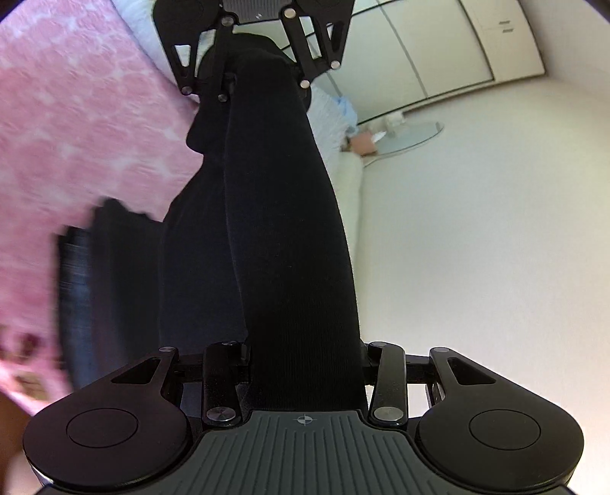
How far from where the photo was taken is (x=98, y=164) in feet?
1.73

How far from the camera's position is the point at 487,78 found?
1.53 metres

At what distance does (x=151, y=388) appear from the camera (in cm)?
6.2

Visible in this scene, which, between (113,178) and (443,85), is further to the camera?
(443,85)

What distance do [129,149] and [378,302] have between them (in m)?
0.88

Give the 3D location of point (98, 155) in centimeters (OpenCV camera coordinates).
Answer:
(-53.2, -27.9, 52.8)

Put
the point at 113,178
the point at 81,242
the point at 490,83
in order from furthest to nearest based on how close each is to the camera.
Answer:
the point at 490,83 > the point at 113,178 > the point at 81,242

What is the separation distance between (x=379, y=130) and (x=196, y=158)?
1.36m

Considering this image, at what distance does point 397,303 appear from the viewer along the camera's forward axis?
845 mm

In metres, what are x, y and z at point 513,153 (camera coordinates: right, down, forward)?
(0.966, -0.532, 1.010)

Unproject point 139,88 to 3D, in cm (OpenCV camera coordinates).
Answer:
(-55.4, -57.7, 66.5)

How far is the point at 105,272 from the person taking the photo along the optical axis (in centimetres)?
35.6

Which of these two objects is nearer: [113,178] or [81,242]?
[81,242]

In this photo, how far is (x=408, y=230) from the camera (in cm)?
102.5

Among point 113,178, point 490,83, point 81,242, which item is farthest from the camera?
point 490,83

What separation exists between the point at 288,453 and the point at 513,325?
0.80 m

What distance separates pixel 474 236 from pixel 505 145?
685 millimetres

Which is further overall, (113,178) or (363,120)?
(363,120)

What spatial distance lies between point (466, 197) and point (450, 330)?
0.60 meters

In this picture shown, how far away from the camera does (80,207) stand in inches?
18.42

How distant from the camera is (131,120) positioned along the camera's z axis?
0.64 metres

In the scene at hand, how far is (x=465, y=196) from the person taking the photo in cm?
100.6

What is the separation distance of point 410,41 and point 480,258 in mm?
1778
